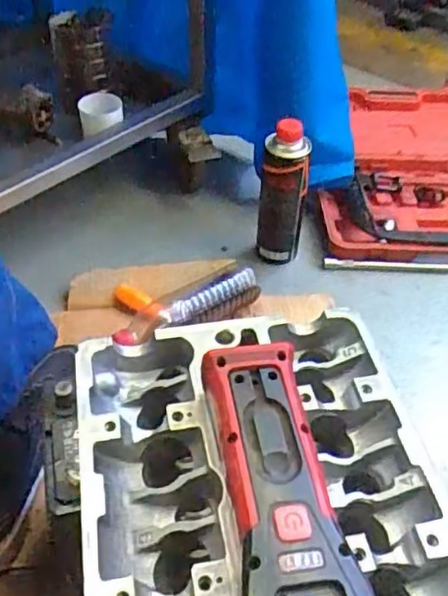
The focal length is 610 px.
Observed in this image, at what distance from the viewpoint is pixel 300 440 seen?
31.7 cm

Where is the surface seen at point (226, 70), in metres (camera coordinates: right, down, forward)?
(0.005, -0.403, 1.070)

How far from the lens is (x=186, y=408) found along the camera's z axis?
1.197 ft

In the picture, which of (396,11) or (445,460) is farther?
(396,11)

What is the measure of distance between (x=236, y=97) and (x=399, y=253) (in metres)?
0.418

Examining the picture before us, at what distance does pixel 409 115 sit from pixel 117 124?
68.3 cm

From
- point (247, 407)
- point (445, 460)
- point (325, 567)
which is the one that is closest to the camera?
point (325, 567)

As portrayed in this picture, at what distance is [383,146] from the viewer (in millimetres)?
1261

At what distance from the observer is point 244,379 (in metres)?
0.342

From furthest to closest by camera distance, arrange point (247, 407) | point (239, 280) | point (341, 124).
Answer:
point (341, 124)
point (239, 280)
point (247, 407)

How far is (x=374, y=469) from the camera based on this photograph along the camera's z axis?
0.370 meters

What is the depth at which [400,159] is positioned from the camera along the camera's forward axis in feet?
3.793

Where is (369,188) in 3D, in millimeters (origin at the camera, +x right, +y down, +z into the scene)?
(253, -191, 1056)

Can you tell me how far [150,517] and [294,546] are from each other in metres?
0.100

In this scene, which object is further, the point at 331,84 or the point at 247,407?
the point at 331,84

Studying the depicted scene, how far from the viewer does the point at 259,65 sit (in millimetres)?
1066

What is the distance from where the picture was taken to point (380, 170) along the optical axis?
1.115 meters

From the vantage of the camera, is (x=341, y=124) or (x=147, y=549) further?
(x=341, y=124)

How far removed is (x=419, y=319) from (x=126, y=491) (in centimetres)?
63.6

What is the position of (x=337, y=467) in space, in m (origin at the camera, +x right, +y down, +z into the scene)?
(0.067, 0.100, 0.369)

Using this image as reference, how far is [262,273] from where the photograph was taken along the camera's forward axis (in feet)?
2.912

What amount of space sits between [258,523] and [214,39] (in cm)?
88.8

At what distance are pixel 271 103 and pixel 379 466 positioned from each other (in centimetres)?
87.5
